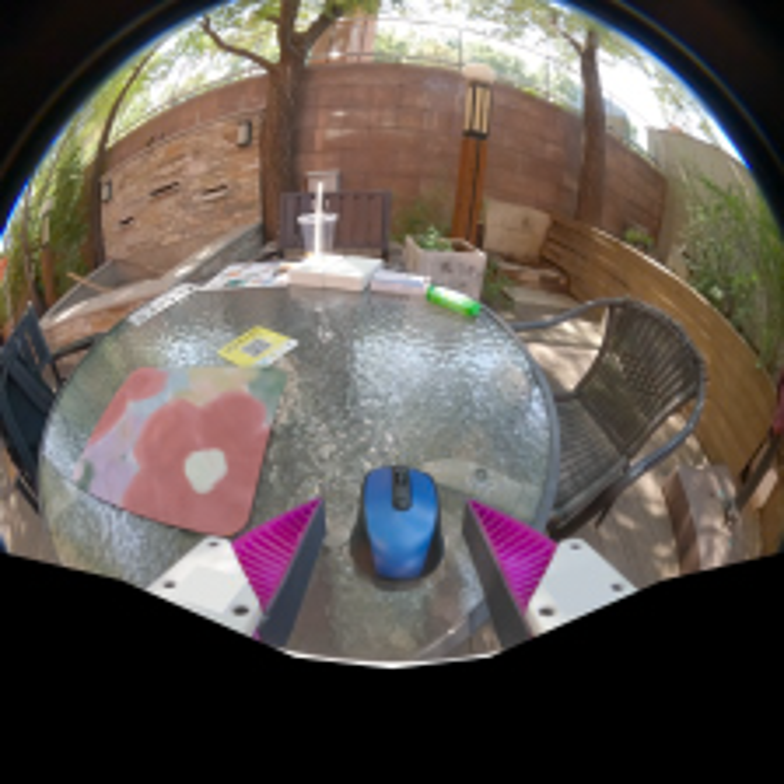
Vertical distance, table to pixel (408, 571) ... 0.7 inches
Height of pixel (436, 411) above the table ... 0.0 inches
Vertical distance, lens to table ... 8.4 inches
